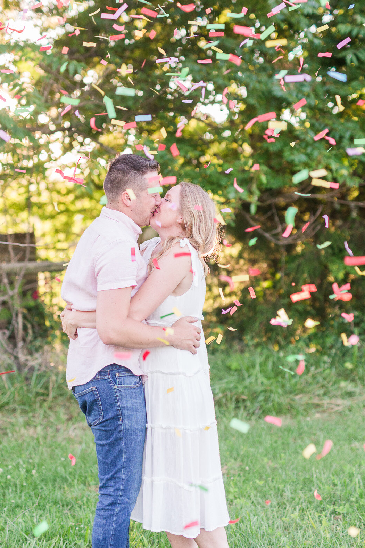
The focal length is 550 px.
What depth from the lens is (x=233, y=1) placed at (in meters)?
5.33

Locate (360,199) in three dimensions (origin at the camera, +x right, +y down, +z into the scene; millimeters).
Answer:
(2359, -986, 7200)

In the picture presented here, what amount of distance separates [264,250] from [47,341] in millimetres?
2993

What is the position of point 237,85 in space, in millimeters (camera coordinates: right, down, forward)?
(525, -1804, 5221)

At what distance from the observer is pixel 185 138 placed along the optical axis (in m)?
5.79

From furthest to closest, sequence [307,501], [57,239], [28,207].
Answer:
[57,239] → [28,207] → [307,501]

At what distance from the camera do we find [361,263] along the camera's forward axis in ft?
22.1

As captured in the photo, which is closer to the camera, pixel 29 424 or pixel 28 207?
pixel 29 424

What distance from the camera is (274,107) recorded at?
532cm

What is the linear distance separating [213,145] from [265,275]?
196 centimetres

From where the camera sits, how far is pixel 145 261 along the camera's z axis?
97.4 inches

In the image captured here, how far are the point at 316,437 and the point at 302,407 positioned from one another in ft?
2.80

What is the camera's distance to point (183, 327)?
7.53 feet

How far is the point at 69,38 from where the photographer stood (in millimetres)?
5646

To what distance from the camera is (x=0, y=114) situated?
4408 mm

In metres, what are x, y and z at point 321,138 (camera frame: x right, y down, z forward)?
(1.37, -1.33, 5.34)

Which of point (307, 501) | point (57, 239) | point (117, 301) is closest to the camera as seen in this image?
point (117, 301)

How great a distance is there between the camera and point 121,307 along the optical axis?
2117 mm

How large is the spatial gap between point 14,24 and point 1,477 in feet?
12.9

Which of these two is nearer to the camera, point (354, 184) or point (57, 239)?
point (354, 184)

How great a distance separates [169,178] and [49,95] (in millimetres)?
2171

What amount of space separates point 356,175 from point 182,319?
4794 mm
